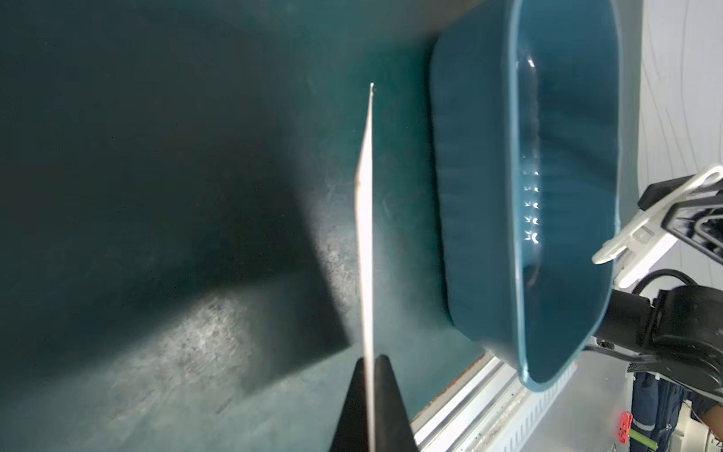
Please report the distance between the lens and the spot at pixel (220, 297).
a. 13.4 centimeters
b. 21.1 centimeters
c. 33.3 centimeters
a
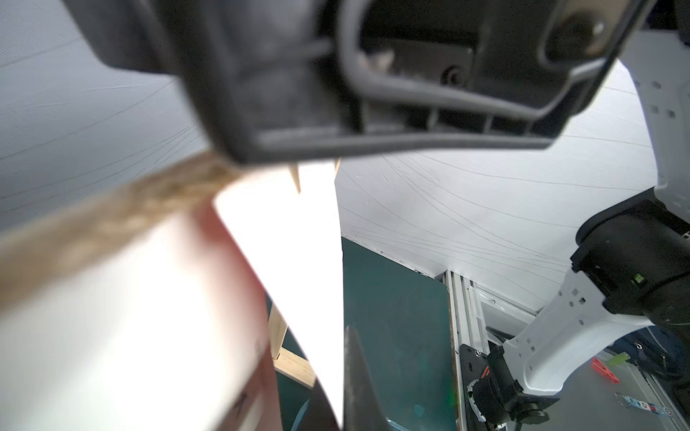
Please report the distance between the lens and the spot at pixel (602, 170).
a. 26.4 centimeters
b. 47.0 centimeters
b
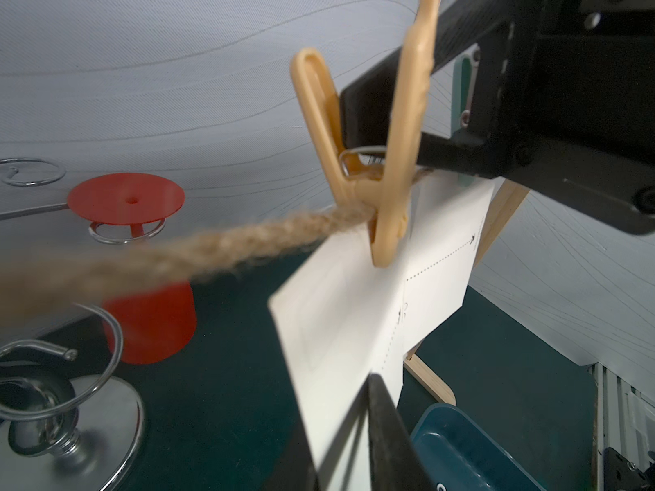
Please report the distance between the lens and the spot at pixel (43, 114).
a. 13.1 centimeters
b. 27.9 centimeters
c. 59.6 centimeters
b
